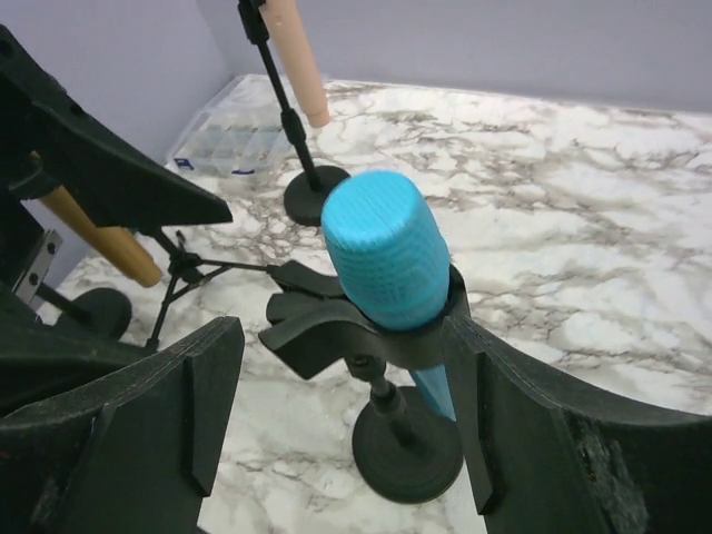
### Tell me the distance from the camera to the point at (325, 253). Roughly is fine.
59 cm.

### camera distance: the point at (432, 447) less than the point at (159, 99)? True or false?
True.

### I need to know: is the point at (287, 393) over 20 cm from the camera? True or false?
True.

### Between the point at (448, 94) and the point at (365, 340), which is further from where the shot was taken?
The point at (448, 94).

